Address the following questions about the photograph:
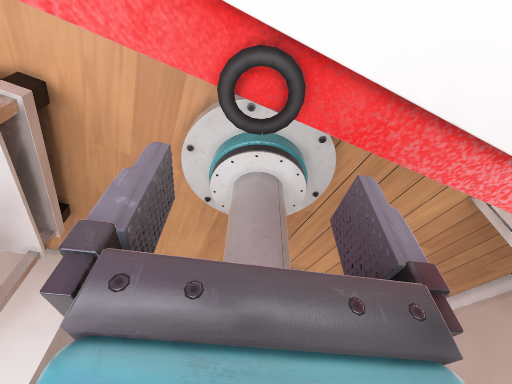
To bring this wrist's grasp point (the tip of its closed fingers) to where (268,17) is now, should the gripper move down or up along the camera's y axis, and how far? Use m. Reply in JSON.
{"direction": "up", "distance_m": 0.091}

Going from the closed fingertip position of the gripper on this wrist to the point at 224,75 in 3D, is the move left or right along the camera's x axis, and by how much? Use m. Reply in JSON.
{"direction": "left", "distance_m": 0.023}

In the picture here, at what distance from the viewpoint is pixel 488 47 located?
0.136 metres

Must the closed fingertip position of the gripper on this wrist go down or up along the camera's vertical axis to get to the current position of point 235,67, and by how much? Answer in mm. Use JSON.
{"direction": "up", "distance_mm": 75}

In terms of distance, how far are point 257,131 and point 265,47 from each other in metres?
0.056

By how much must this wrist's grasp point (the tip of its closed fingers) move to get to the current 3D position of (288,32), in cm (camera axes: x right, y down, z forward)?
(1.5, -8.6, 0.1)

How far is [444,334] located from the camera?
2.46 inches

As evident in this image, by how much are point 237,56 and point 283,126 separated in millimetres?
57

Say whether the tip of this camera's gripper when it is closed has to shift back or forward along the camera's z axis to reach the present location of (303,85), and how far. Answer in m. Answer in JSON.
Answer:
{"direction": "forward", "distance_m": 0.026}

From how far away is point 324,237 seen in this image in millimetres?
1208

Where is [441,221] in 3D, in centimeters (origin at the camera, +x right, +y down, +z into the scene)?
(85.7, 13.6, 109.9)

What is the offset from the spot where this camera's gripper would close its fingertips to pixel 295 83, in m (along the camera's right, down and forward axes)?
(0.023, -0.068, 0.024)

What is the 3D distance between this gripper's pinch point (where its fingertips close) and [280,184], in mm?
608

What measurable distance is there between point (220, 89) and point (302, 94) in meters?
0.056

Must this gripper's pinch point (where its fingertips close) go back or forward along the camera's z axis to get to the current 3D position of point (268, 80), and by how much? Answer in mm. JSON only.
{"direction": "forward", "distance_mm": 34}

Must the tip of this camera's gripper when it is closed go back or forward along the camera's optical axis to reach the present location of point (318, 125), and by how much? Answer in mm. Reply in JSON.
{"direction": "forward", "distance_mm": 58}

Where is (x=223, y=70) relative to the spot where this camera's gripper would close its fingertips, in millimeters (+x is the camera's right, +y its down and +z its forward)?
(-24, -76, 22)

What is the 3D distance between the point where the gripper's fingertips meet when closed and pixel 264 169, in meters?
0.588

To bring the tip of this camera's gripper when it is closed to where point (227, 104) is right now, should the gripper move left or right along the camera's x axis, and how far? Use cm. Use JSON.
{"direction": "left", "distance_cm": 2.3}

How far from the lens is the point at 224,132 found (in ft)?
2.411
